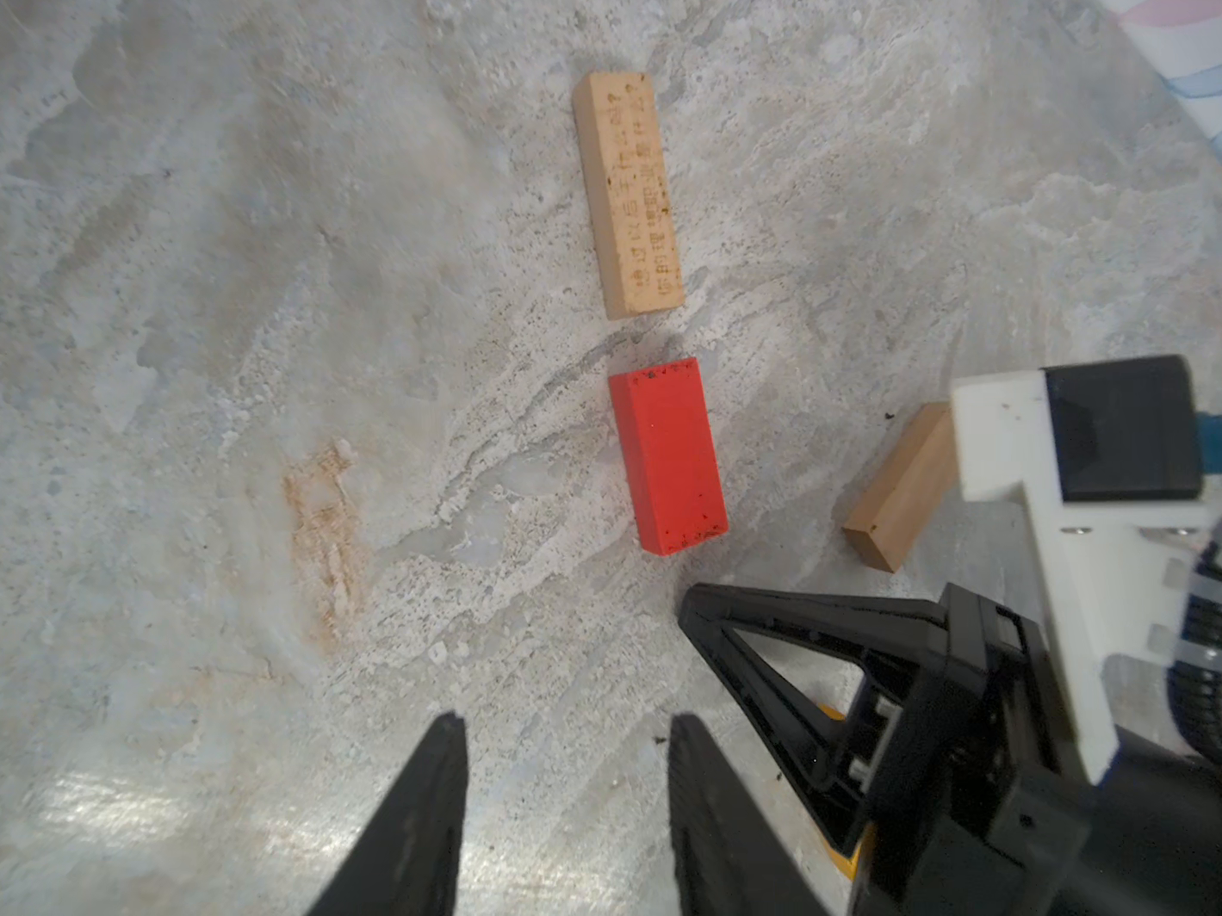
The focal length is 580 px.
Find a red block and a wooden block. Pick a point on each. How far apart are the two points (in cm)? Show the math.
Red block: pixel (660, 405), depth ≈ 19.3 cm
Wooden block: pixel (624, 175), depth ≈ 19.0 cm
Difference in the image plane ≈ 7.2 cm
Depth difference = 19.3 − 19.0 = 0.3 cm
Distance = √(difference in the image plane² + depth difference²) = √(7.2² + 0.3²) = 7.2 cm
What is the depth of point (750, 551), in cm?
22.6
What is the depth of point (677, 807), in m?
0.088
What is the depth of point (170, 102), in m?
0.153
